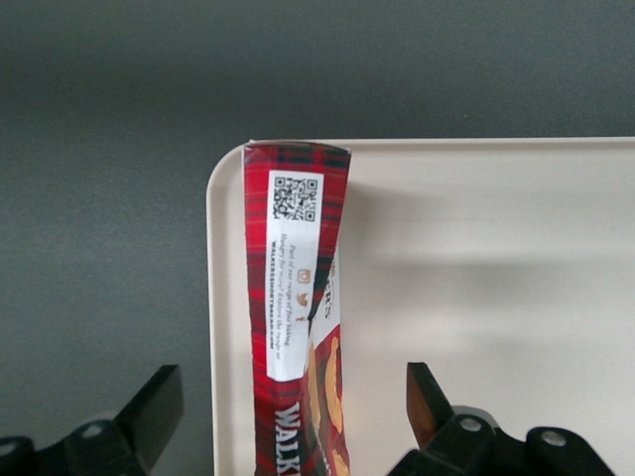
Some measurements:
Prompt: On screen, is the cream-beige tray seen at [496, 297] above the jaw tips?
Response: yes

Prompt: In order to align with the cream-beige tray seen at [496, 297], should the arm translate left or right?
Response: right

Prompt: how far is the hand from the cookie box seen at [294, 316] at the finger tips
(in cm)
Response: 5.9 cm

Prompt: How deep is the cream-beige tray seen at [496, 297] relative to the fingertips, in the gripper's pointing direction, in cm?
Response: 8.0 cm

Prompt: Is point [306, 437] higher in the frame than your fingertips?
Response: no

